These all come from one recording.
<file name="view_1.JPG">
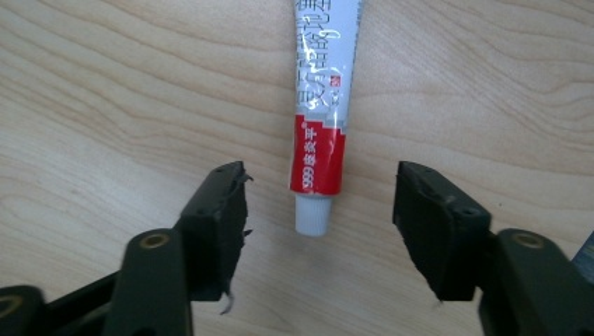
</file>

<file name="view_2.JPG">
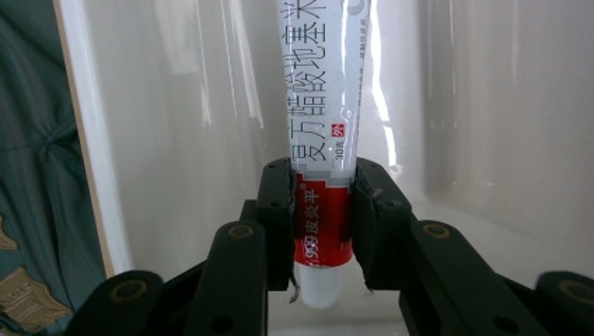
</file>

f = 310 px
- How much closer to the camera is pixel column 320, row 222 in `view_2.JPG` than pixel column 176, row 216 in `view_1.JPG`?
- 1.7 inches
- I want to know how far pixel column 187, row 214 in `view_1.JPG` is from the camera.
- ~2.7 inches
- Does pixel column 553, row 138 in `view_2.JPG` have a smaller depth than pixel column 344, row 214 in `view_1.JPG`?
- No
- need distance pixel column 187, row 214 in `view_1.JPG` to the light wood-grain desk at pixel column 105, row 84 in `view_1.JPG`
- ~3.5 inches
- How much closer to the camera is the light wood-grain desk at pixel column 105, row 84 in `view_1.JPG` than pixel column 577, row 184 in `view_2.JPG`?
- 3.2 inches
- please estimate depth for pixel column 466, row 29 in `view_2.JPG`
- ~7.8 inches
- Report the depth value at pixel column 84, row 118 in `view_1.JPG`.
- ~5.1 inches
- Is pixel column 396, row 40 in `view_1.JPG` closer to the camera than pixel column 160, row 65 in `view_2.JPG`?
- Yes
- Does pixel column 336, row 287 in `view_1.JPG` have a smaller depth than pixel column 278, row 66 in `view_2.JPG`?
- Yes
